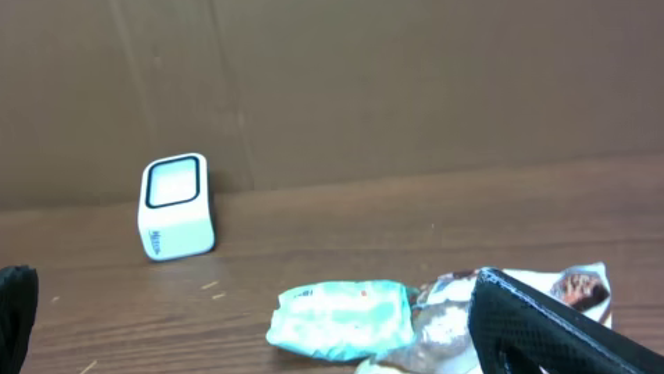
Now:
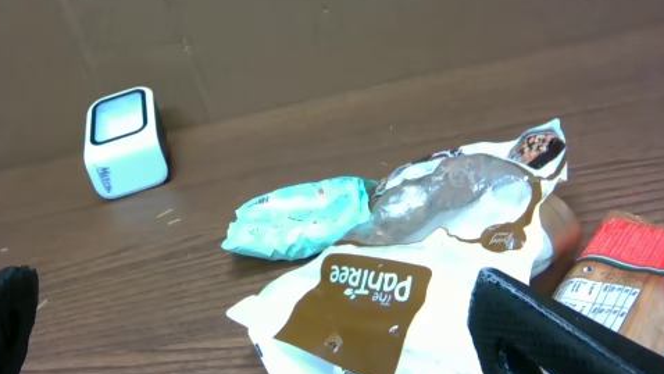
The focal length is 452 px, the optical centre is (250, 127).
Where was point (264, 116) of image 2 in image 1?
[308, 191]
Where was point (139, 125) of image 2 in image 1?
[192, 194]
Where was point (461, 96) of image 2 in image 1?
[504, 201]
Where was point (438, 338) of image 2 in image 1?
out of view
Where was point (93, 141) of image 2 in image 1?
[148, 203]
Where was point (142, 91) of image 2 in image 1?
[196, 158]
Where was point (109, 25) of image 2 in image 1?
[171, 91]
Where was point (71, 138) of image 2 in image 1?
[126, 185]
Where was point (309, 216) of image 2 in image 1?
[351, 319]
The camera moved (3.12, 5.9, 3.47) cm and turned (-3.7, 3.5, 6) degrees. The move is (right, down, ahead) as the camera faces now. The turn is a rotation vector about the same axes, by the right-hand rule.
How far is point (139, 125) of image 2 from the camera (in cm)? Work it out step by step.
In image 1: (192, 194)
Lens distortion: small
Without the rotation = (192, 194) rotated by (3.7, -3.5, -6) degrees = (170, 172)
Shift in y = 172 - 125 = 47 px
Pixels from centre = 172 - 127 = 45 px
Depth = (focal length * move down - pixels from centre * move ahead) / shift = (452 * 5.9 - 45 * 3.47) / 47 = (2666.8 - 156.15) / 47 = 2510.65 / 47 = 53.4 cm
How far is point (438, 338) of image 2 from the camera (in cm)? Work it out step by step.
In image 1: out of view, so can't triangulate
Estimated depth ≈ 20.6 cm
